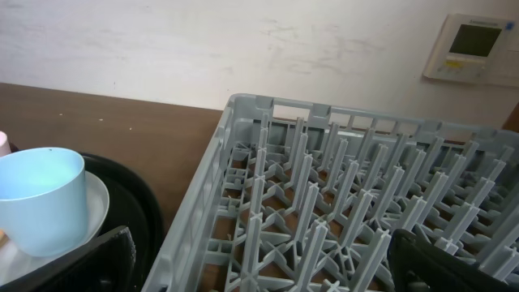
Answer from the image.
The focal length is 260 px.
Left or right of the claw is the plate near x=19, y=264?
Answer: Left.
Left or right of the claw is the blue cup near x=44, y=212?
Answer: Left.
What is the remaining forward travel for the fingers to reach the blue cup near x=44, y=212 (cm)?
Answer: Estimated 9.5 cm.
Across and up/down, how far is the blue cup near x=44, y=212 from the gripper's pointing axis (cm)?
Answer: Shift 17.2 cm to the left and 6.5 cm down.
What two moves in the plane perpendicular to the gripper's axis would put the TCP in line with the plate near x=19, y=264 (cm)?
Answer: To center the plate near x=19, y=264 on the tool axis, the gripper moves 22.1 cm to the left and 13.0 cm down.
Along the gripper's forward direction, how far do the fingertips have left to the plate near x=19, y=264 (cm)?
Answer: 10.1 cm along the approach axis.
